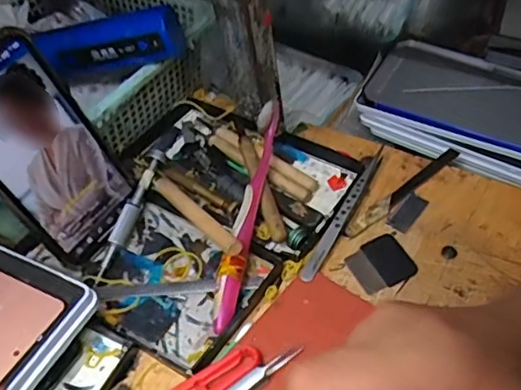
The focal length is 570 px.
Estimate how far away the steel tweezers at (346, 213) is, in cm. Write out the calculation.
Opposite edges: (383, 147), (302, 281)
Real size across the line of sight ~ 11.9 cm
Apparent size = sqrt((383 - 302)**2 + (281 - 147)**2) = 157 px
Depth = focal length * real size / apparent size = 570 * 11.9 / 157 = 43.2 cm
